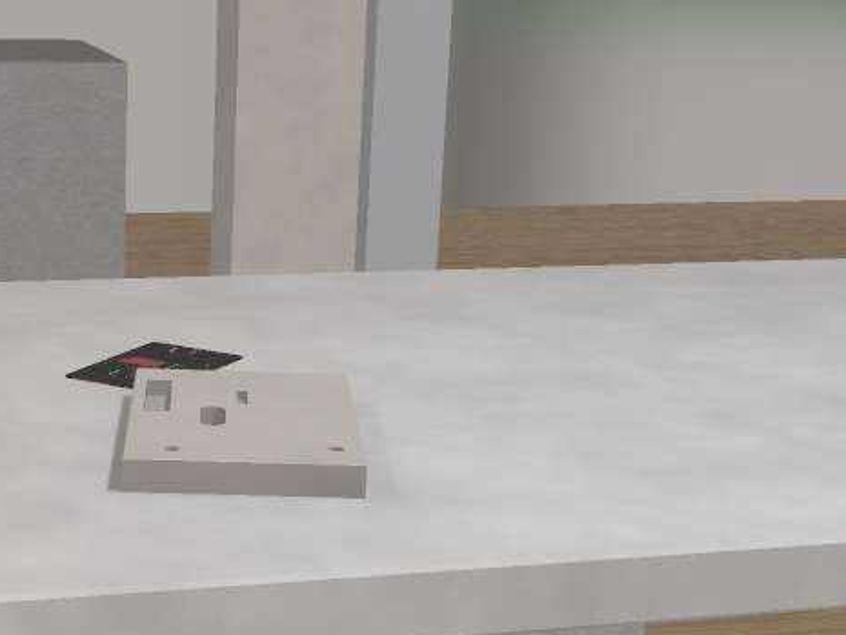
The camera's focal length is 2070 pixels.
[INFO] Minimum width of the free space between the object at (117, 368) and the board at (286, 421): 0.9 cm
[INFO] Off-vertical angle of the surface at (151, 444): 90 degrees
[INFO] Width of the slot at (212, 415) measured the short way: 1.1 cm
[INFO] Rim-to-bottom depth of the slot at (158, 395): 0.7 cm
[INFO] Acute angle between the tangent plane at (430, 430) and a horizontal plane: 0 degrees
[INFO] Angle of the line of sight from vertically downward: 77 degrees
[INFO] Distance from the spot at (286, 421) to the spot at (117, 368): 15.7 cm
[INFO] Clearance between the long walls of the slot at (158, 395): 1.2 cm
